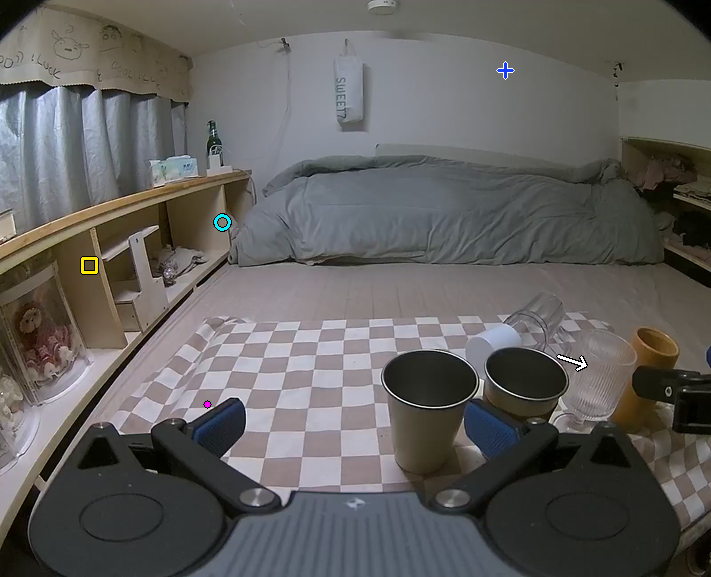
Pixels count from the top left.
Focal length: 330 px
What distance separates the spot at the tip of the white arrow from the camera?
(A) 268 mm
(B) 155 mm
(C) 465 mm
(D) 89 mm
(A)
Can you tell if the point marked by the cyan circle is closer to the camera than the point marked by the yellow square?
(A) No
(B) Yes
(A)
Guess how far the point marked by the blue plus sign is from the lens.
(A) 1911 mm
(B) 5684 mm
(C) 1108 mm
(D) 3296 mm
(C)
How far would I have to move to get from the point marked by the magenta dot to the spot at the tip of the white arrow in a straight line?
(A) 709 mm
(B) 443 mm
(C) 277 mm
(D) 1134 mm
(B)
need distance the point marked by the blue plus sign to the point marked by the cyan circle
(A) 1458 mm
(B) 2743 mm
(A)
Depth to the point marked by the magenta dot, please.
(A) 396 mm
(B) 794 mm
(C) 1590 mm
(A)
